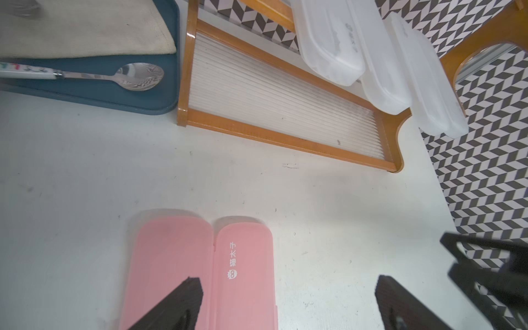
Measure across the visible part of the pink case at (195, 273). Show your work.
Real span: about 16.2 cm
Edge pixels: (129, 273), (273, 273)
Apparent span = 273 - 129 = 144 px
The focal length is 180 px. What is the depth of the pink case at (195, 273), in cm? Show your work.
Depth = focal length * real span / apparent span = 180 * 16.2 / 144 = 20.2 cm
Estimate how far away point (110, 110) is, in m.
0.224
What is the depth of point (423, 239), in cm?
47.2
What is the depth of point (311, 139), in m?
0.369
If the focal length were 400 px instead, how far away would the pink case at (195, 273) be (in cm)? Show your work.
Depth = focal length * real span / apparent span = 400 * 16.2 / 144 = 45.0 cm
